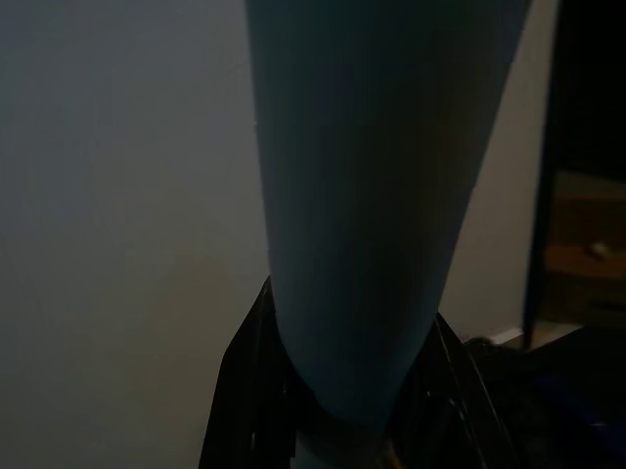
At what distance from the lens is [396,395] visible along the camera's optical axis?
0.233 ft

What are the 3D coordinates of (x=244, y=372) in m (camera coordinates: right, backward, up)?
(-0.012, -0.066, -0.023)

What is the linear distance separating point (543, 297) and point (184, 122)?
0.76 meters

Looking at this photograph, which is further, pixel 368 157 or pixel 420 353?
pixel 420 353

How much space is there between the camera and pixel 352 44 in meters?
0.04

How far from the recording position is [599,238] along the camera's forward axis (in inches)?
31.32

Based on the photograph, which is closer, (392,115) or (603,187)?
(392,115)

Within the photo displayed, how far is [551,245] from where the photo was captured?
0.77 metres

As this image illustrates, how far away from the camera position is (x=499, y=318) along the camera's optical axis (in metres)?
0.82

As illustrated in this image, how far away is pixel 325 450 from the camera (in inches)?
3.05

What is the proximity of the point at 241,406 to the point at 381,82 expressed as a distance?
0.165 feet

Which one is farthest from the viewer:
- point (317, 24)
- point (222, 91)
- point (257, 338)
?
point (222, 91)

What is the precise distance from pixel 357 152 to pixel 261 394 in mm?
40

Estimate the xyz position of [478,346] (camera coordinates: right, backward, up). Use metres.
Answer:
(0.345, -0.833, -0.237)

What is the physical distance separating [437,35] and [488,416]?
57 mm

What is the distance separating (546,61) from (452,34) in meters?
0.63

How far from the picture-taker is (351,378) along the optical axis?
0.06 meters

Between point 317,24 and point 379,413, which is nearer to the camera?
point 317,24

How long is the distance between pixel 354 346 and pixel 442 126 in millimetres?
34

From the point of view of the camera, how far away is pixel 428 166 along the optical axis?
0.163 ft

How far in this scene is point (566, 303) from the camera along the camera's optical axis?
86.5cm

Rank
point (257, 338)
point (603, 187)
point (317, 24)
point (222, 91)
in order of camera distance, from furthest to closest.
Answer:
point (603, 187) → point (222, 91) → point (257, 338) → point (317, 24)

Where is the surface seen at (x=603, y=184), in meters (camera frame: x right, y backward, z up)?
(0.548, -0.749, 0.096)
